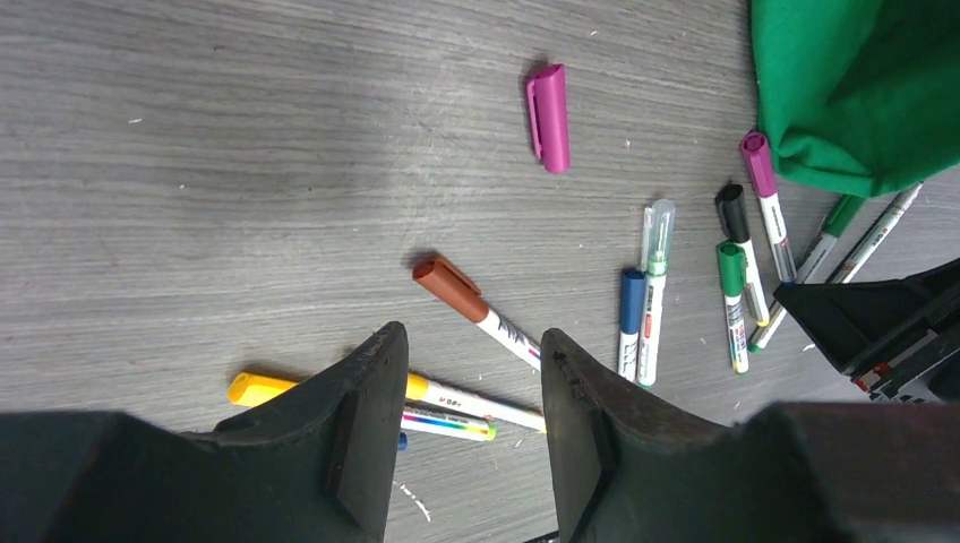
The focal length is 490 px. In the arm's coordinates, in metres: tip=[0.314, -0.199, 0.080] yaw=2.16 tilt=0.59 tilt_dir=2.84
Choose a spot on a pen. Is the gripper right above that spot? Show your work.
Pen: at (438, 276)
Where the gripper would land: (401, 250)
Offset right in the picture ~ 0.012 m
Offset up in the picture ~ -0.011 m
Picture right, in the arm's axes = (cos(yaw), sin(yaw)) = (cos(2.16), sin(2.16)) = (-0.556, 0.831)
Picture up, in the arm's axes = (-sin(yaw), cos(yaw)) = (-0.831, -0.556)
Move = offset right * picture right + offset up * picture up = 0.012 * (-0.556, 0.831) + (-0.011) * (-0.831, -0.556) = (0.002, 0.016) m
Target = tip + move = (0.314, -0.199) + (0.002, 0.016) = (0.316, -0.183) m
Distance to move = sqrt(0.002**2 + 0.016**2) = 0.016 m
Lined up (within 0.02 m)? 0.016 < 0.02, so yes
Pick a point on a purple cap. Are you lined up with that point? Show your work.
Purple cap: at (548, 84)
Where the gripper would land: (401, 250)
Offset right in the picture ~ 0.057 m
Offset up in the picture ~ 0.062 m
Picture right, in the arm's axes = (cos(yaw), sin(yaw)) = (cos(2.16), sin(2.16)) = (-0.556, 0.831)
Picture up, in the arm's axes = (-sin(yaw), cos(yaw)) = (-0.831, -0.556)
Move = offset right * picture right + offset up * picture up = 0.057 * (-0.556, 0.831) + 0.062 * (-0.831, -0.556) = (-0.083, 0.013) m
Target = tip + move = (0.314, -0.199) + (-0.083, 0.013) = (0.231, -0.186) m
Distance to move = sqrt((-0.083)**2 + 0.013**2) = 0.084 m
Lined up (within 0.02 m)? 0.084 >= 0.02, so no
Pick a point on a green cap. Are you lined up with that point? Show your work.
Green cap: at (731, 257)
Where the gripper would land: (401, 250)
Offset right in the picture ~ 0.196 m
Offset up in the picture ~ -0.043 m
Picture right, in the arm's axes = (cos(yaw), sin(yaw)) = (cos(2.16), sin(2.16)) = (-0.556, 0.831)
Picture up, in the arm's axes = (-sin(yaw), cos(yaw)) = (-0.831, -0.556)
Move = offset right * picture right + offset up * picture up = 0.196 * (-0.556, 0.831) + (-0.043) * (-0.831, -0.556) = (-0.073, 0.187) m
Target = tip + move = (0.314, -0.199) + (-0.073, 0.187) = (0.241, -0.012) m
Distance to move = sqrt((-0.073)**2 + 0.187**2) = 0.201 m
Lined up (within 0.02 m)? 0.201 >= 0.02, so no
